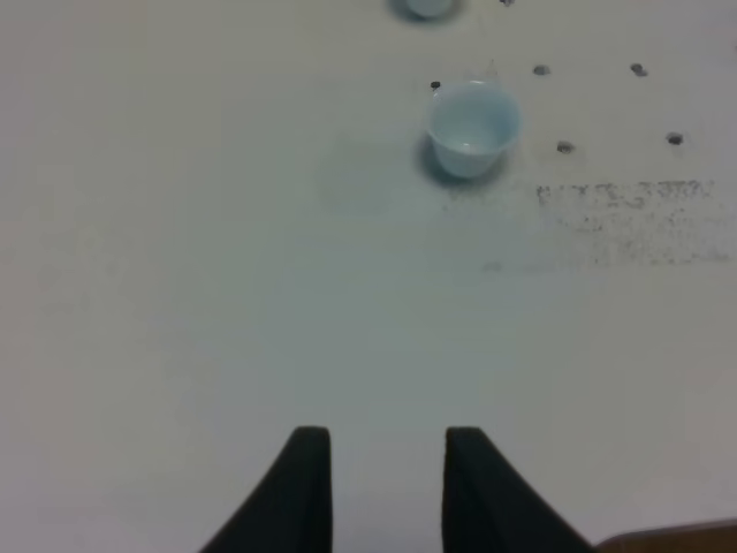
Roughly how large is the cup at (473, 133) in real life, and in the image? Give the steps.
Real size ≈ 5.7 cm
Edge pixels: (473, 81), (473, 176)
Apparent size = 176 - 81 = 95 px
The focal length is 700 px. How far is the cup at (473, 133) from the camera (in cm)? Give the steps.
Depth = focal length · real size / apparent size = 700 · 5.7 / 95 = 42.0 cm
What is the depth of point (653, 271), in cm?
39.6
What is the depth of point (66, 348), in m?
0.36
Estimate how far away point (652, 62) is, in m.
0.48
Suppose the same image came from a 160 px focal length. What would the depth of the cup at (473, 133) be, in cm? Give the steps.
Depth = focal length · real size / apparent size = 160 · 5.7 / 95 = 9.6 cm
